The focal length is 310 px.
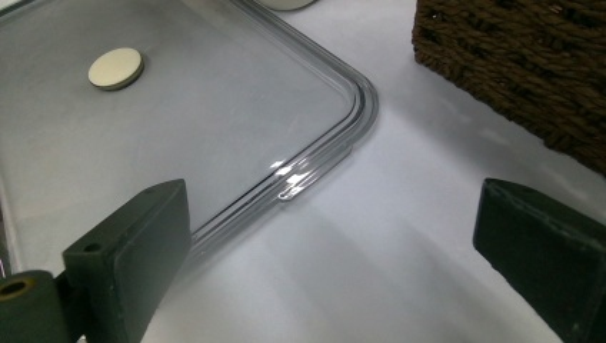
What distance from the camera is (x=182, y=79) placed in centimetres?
19.1

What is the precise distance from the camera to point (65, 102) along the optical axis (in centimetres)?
19.6

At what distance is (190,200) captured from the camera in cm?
14.7

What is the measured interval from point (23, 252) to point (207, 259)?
3.66 inches

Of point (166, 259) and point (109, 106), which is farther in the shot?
point (109, 106)

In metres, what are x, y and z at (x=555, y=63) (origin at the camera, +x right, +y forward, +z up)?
(0.094, 0.115, 0.040)

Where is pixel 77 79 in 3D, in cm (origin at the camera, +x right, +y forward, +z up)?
(-15.0, 20.6, 6.1)

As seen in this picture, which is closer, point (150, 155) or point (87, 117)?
point (150, 155)

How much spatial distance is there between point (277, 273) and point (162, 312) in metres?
0.048

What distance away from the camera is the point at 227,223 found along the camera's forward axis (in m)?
0.137

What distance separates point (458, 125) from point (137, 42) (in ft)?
0.704

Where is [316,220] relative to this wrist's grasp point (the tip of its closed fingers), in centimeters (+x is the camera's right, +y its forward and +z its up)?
(-0.3, 2.1, -1.5)

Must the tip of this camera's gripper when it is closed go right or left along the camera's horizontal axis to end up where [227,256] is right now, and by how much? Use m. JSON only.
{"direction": "left", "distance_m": 0.040}

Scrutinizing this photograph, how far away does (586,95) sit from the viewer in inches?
4.41

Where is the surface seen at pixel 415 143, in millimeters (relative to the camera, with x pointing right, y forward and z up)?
(53, 146, 13)

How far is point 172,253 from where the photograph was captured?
8.0 cm

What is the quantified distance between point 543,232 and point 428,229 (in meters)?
0.061

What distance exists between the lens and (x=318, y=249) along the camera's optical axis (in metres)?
0.127

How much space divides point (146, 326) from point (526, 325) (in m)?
0.117

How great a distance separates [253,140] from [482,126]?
11.0cm

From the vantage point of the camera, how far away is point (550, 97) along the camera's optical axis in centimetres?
12.2

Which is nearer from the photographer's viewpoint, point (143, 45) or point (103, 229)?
point (103, 229)

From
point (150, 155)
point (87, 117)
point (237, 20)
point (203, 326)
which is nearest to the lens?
point (203, 326)

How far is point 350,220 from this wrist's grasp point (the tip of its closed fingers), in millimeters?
27

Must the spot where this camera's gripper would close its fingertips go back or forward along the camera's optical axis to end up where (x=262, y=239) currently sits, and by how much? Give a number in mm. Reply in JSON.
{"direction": "forward", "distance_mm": 20}

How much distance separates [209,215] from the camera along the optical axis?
0.463 ft

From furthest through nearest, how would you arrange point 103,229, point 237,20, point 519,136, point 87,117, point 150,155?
1. point 237,20
2. point 87,117
3. point 150,155
4. point 519,136
5. point 103,229
